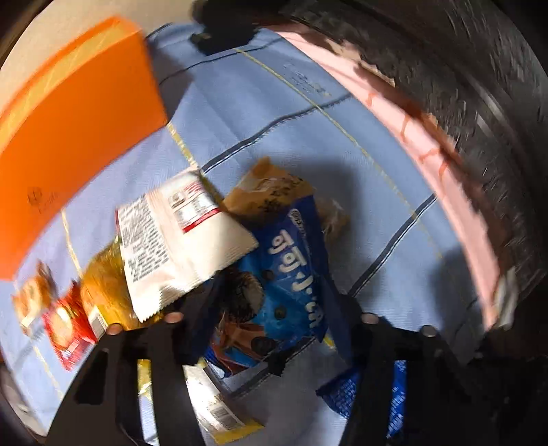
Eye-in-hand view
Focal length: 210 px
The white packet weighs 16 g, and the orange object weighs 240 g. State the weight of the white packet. 16 g
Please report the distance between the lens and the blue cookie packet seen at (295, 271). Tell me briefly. It's 110 mm away.
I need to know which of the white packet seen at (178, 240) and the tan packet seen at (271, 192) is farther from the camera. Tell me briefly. The tan packet is the more distant one.
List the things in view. There are white, blue, yellow, red and tan packets, an orange box-like object, a blue striped cloth, a curved dark rim with a pinkish inner edge, and dark gripper fingers.
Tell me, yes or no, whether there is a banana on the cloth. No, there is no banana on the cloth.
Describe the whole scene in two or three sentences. Several small, shiny wrapped packets in white, blue, yellow, red and tan lie on a blue striped cloth. An orange box-like object sits in the upper left corner, and a curved dark rim runs along the right side. Dark, bumpy gripper fingers reach in from the bottom of the view.
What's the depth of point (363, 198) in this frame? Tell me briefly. Point (363, 198) sits about 182 mm away.
